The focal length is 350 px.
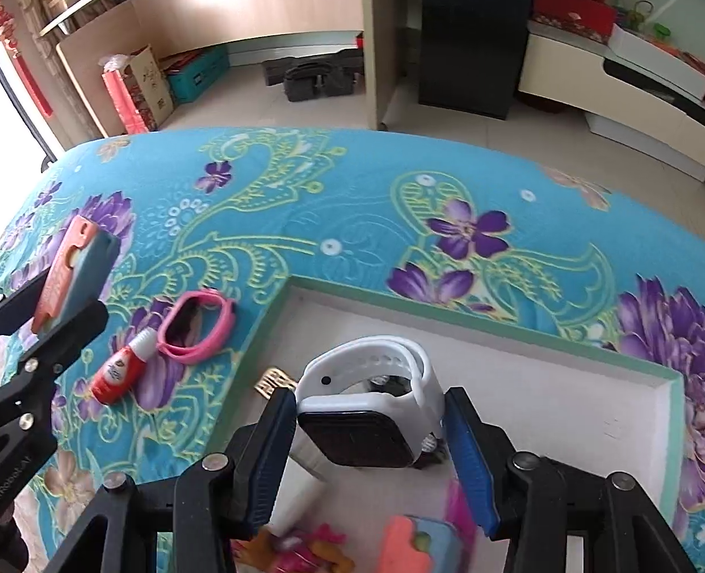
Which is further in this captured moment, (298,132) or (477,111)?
(477,111)

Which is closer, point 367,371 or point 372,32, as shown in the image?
point 367,371

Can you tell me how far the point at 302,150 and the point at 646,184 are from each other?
4.046 ft

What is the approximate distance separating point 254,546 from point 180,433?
0.104m

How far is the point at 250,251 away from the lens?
272mm

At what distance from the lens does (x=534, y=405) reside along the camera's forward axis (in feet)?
0.618

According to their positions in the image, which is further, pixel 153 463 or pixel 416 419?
pixel 153 463

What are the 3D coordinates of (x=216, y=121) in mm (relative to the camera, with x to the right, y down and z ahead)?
(-524, -639, 1161)

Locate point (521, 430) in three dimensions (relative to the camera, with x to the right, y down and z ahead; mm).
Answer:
(103, 87, 182)

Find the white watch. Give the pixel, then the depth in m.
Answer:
(367, 405), 0.095 m

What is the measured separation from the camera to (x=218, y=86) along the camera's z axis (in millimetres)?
1339

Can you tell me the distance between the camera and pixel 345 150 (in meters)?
0.315

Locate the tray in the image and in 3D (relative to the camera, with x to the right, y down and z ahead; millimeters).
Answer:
(645, 370), at (196, 53, 167)

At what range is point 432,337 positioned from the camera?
220mm

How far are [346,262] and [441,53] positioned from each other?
100.9cm

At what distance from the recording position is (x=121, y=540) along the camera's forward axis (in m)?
0.043

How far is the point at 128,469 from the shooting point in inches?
7.47

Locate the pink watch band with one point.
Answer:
(196,327)

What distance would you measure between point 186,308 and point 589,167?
1192mm

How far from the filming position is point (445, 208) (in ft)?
0.886

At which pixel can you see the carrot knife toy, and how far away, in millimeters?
(74, 271), 121 millimeters

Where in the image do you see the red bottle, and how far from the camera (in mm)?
(120,367), 217 mm
